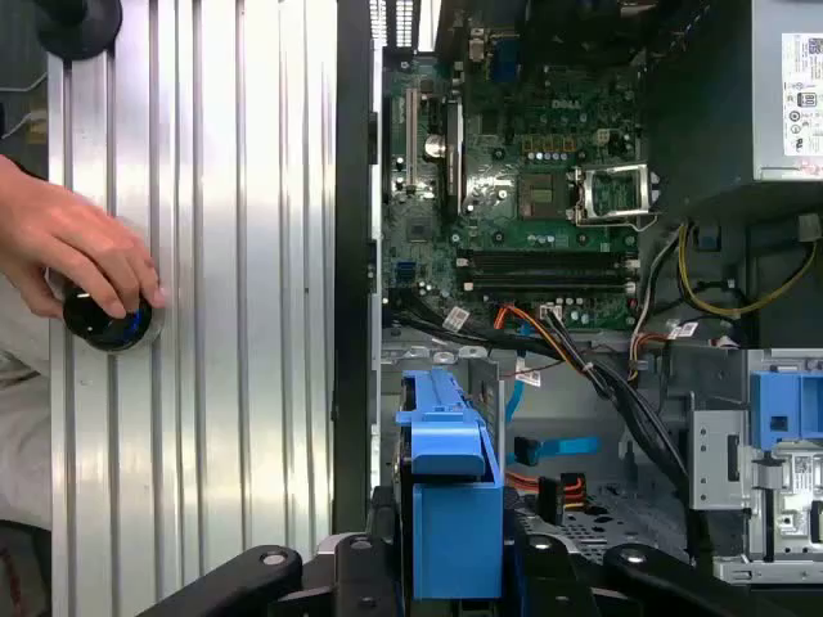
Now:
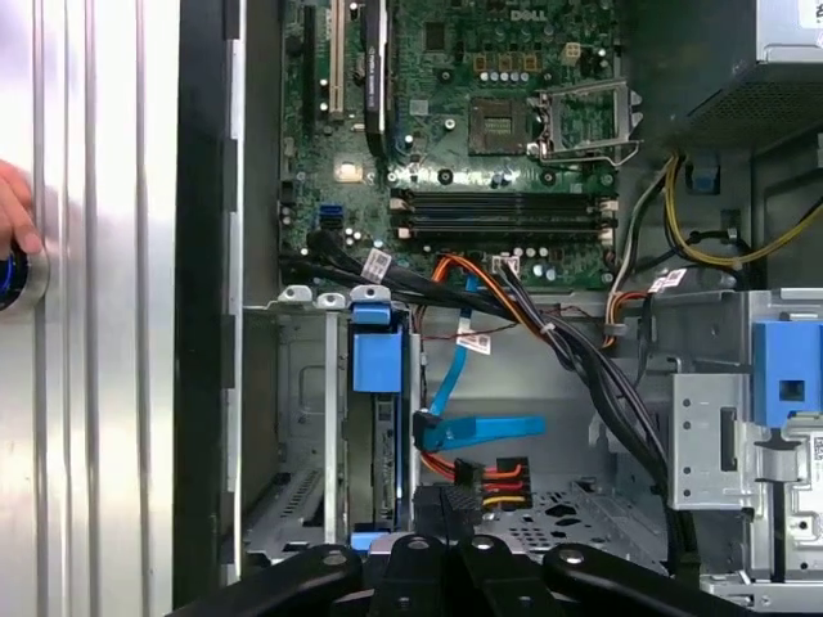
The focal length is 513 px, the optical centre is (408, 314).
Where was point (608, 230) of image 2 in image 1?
[632, 284]
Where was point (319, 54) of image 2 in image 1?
[394, 135]
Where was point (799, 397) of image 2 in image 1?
[784, 428]
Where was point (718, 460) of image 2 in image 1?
[725, 473]
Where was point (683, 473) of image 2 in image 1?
[700, 483]
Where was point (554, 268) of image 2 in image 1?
[588, 312]
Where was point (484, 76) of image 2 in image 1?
[530, 155]
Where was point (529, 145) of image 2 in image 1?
[566, 212]
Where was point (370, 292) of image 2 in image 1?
[473, 351]
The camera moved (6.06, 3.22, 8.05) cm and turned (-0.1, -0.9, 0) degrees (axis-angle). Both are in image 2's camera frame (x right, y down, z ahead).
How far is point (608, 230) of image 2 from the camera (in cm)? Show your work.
Match in image 1: (632, 284)
Lens distortion: small
Corrected for the turn = (632, 284) rotated by (0.1, 0.9, 0) degrees = (642, 283)
Shift in y = 283 - 230 = 53 px
Pixels from centre = 283 - 314 = -31 px
Depth = (focal length * move down - pixels from centre * move ahead) / shift = (513 * 3.22 - (-31) * 8.05) / 53 = (1651.86 - (-249.55)) / 53 = 1901.41 / 53 = 35.9 cm
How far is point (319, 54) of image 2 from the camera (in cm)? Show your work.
Match in image 1: (394, 135)
Lens distortion: small
Corrected for the turn = (394, 135) rotated by (0.1, 0.9, 0) degrees = (402, 134)
Shift in x = 402 - 319 = 83 px
Pixels from centre = 402 - 408 = -6 px
Depth = (focal length * move right - pixels from centre * move ahead) / shift = (513 * 6.06 - (-6) * 8.05) / 83 = (3108.78 - (-48.3)) / 83 = 3157.08 / 83 = 38.0 cm
